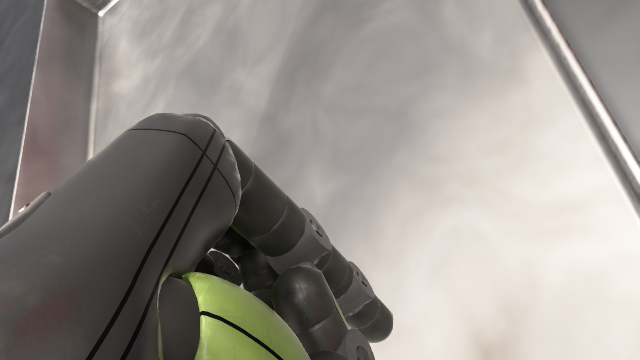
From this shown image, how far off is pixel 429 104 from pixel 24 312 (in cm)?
23.8

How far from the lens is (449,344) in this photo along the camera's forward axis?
234 millimetres

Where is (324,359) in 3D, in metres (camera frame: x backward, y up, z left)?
(-0.144, -0.045, -0.001)

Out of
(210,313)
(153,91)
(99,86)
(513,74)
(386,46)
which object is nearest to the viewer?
(210,313)

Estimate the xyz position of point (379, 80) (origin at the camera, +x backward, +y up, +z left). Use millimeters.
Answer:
(-313, 55, -33)

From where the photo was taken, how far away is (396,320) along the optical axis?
252 millimetres

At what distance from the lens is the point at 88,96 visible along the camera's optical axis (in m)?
0.518

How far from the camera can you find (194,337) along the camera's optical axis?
0.096 meters

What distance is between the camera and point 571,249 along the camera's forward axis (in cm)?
21.8

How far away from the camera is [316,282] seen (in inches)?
5.95

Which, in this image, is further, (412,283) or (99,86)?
(99,86)

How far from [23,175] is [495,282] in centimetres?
35.1

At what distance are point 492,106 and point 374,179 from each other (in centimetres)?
6.7

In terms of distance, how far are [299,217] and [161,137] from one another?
0.169 feet

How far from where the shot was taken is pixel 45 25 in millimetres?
515

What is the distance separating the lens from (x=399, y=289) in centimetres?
25.7

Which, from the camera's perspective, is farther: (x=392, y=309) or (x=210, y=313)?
(x=392, y=309)

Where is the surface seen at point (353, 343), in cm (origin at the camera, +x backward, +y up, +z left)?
(-15.2, -4.3, -0.9)

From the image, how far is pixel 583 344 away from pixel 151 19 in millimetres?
444

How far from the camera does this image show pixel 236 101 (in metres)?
0.387

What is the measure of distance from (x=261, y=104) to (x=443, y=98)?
5.19 inches

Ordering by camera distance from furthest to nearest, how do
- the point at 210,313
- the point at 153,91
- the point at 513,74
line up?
the point at 153,91, the point at 513,74, the point at 210,313

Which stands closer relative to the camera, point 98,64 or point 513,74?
point 513,74
